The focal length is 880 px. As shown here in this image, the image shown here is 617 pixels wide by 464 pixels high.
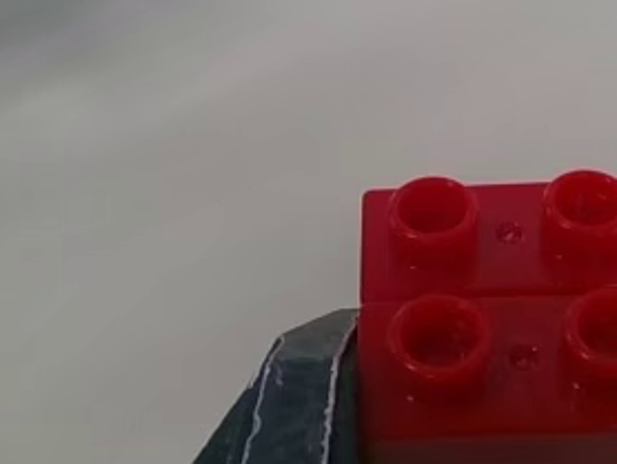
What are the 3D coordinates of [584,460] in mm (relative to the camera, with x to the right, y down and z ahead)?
(24, 20, 75)

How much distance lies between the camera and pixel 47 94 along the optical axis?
0.226m

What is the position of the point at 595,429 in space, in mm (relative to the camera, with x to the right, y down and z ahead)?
(24, 17, 71)

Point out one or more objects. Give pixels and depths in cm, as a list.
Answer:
- red cube (516,382): 7.5 cm

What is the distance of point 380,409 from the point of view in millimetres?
76

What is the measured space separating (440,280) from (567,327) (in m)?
0.015

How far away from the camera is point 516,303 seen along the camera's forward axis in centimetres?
8.1

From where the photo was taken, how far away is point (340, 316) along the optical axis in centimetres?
8.9

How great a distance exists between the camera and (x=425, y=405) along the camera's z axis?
7.6 cm

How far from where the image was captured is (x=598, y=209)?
0.085 metres

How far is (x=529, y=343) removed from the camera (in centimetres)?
7.8

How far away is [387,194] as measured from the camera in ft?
0.304
